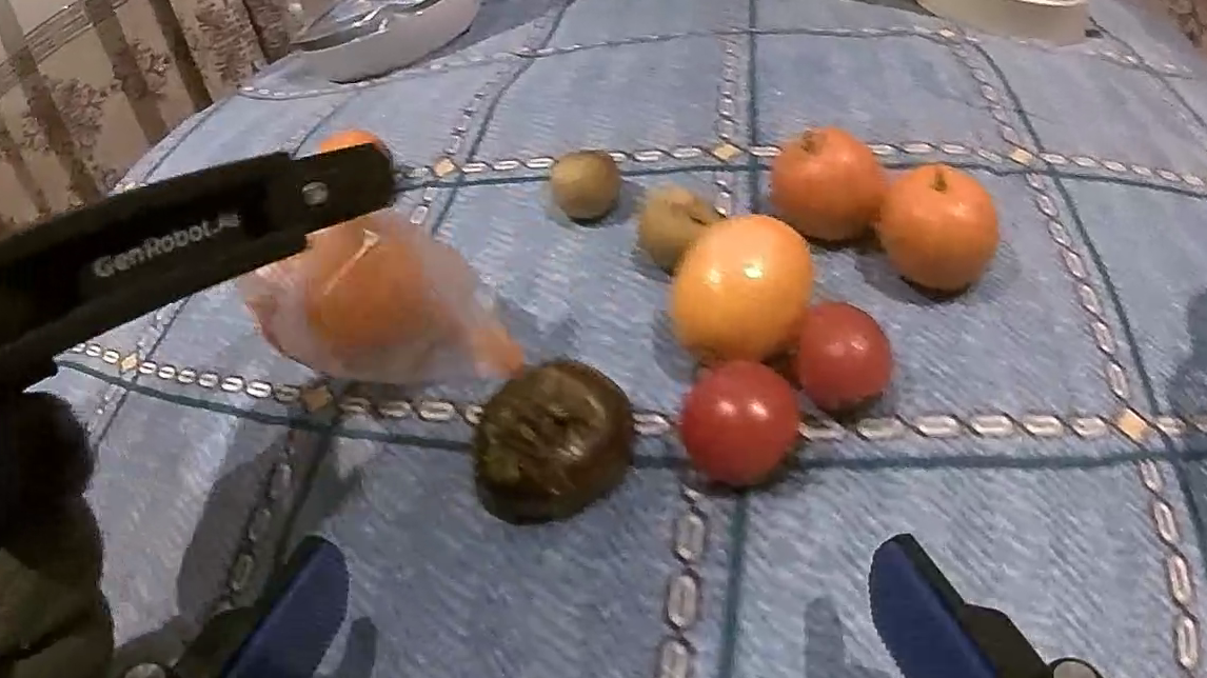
### If the aim is to nudge the dark brown fruit at column 552, row 443 so it ends up further from the small orange at column 937, row 224, should the gripper contact the dark brown fruit at column 552, row 443 on its left or right side from the camera's perspective?
A) right
B) left
A

### If arms enter from the left and right edges of the photo and the nearer arm always does the grasp, should the right arm take the small orange at column 937, row 224?
A) yes
B) no
A

### If a finger tracing straight across the picture must touch the red tomato at column 739, row 424 before the dark brown fruit at column 552, row 443, does it start from the left or right?
A) left
B) right
B

